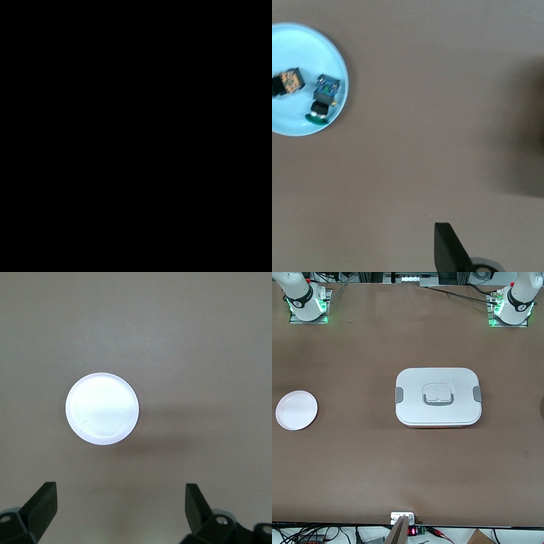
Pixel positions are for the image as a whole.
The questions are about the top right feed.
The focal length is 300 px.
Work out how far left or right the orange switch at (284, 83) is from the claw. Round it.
left 12 cm
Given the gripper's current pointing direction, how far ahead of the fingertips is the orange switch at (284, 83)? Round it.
32 cm
